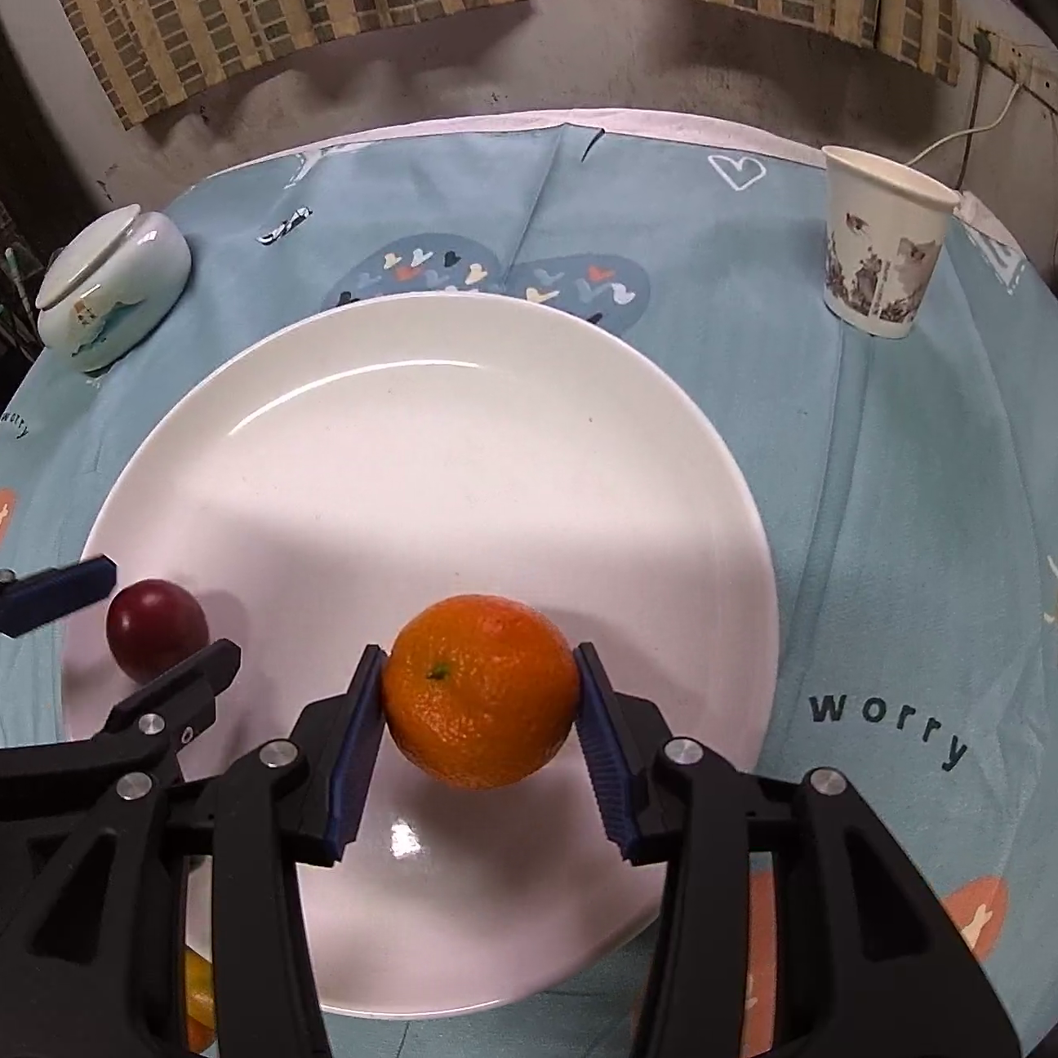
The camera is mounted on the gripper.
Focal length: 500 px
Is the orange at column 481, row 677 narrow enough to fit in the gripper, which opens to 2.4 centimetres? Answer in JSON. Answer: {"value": false}
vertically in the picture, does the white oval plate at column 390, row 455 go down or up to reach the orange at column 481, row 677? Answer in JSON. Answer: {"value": "down"}
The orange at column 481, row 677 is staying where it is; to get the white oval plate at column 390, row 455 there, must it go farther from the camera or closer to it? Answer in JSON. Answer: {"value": "closer"}
